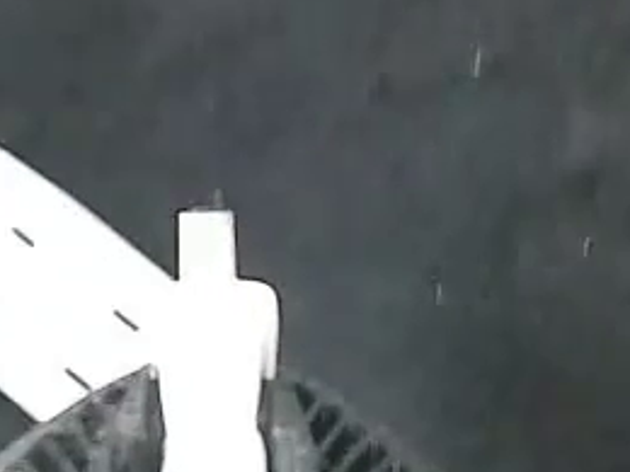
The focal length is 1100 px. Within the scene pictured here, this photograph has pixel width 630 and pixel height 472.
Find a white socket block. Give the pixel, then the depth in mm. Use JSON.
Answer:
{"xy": [15, 272], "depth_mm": 176}

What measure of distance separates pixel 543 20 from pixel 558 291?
48mm

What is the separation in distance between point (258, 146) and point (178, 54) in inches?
0.87

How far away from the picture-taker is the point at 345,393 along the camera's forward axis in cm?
18.9

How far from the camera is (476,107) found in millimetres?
195

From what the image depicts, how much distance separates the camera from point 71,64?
19.5 centimetres

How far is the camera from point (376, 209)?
193 mm

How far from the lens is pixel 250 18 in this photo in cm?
19.6

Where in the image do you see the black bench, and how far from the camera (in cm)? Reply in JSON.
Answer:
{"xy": [602, 52], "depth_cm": 19.7}

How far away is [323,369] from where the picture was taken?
7.46 inches

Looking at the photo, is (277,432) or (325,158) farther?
(325,158)

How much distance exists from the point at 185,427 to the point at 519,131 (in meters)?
0.098

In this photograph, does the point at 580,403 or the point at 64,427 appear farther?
the point at 580,403

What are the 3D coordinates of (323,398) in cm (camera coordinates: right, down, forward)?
(0.1, 1.8, 12.1)

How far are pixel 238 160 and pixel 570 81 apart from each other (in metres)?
0.060

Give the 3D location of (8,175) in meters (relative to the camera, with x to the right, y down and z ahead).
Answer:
(-0.051, -0.010, 0.183)

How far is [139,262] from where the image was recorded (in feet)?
0.592

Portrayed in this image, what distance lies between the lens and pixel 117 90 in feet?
0.639
